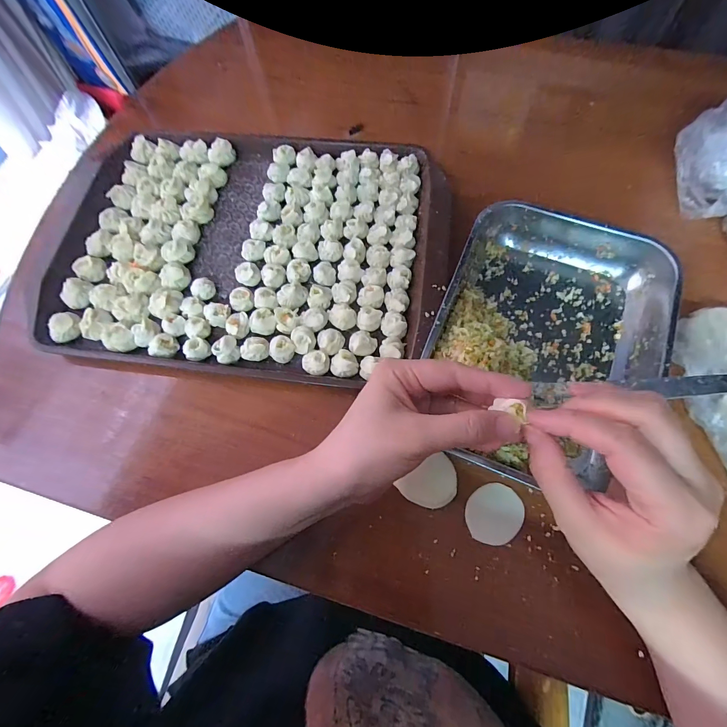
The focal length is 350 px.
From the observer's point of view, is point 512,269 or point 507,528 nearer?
point 507,528

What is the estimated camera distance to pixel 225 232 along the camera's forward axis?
0.40 m

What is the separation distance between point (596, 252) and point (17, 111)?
1.47 meters

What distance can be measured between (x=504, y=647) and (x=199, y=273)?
435 millimetres

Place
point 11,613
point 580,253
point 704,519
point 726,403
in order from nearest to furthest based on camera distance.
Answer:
point 704,519
point 11,613
point 726,403
point 580,253

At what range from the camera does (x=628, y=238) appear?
323mm

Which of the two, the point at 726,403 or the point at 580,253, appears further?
the point at 580,253

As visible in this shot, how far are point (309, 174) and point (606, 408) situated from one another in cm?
38.1

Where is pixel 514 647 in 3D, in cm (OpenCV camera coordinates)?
(11.3, 21.3, 26.1)

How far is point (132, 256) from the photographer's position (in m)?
0.37

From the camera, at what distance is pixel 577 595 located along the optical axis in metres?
0.26

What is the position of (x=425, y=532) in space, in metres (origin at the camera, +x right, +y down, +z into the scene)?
(0.051, 0.139, 0.285)

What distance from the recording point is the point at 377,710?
22.7cm

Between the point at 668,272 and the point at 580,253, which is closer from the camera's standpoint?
the point at 668,272

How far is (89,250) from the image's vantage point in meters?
0.39

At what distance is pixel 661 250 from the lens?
314 millimetres

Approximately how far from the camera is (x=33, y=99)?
997 mm

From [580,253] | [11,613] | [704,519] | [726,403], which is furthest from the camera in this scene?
[580,253]

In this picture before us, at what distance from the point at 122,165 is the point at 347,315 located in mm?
360

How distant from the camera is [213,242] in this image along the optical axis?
0.39 metres

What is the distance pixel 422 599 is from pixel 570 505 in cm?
14.7

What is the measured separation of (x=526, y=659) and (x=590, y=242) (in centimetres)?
36.4

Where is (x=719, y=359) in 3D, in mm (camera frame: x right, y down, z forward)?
(295, -4, 288)
